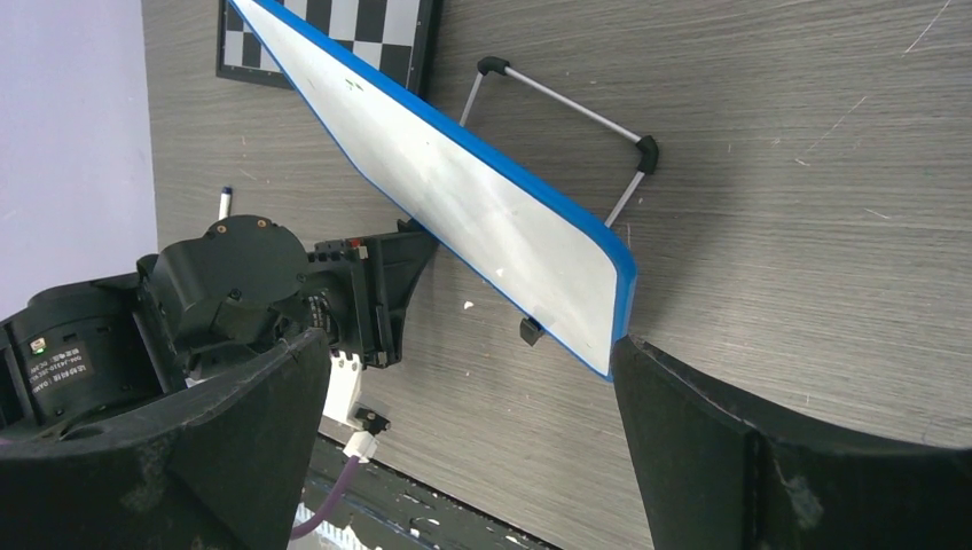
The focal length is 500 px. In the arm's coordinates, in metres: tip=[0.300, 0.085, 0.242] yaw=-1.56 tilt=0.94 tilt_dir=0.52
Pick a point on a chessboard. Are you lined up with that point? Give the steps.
Chessboard: pixel (386, 29)
Spot straight below the gripper: (661, 281)
Offset right in the picture ≈ -0.226 m
Offset up in the picture ≈ 0.207 m
Picture right, in the arm's axes = (cos(yaw), sin(yaw)) = (cos(-1.56), sin(-1.56)) = (0.011, -1.000)
Picture up, in the arm's axes = (-sin(yaw), cos(yaw)) = (1.000, 0.011)
Move = offset right × picture right + offset up × picture up = -0.226 × (0.011, -1.000) + 0.207 × (1.000, 0.011) = (0.205, 0.228) m
New position = tip + move = (0.300, 0.085) + (0.205, 0.228) = (0.505, 0.313) m
Distance to move = √(0.205² + 0.228²) = 0.307 m
Lined up (within 0.02 m)? 0.307 ≥ 0.02, so no
